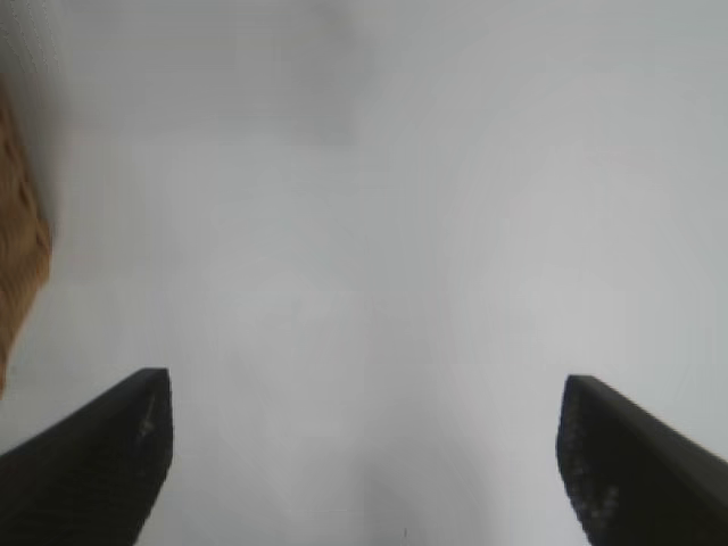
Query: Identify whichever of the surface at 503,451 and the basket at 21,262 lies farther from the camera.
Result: the surface at 503,451
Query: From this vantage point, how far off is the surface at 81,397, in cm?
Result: 29.4cm
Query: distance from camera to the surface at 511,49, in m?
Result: 0.239m
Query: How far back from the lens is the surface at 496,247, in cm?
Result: 26.4cm
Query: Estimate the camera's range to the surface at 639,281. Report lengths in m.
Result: 0.266m
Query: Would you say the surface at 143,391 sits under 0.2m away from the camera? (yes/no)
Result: yes
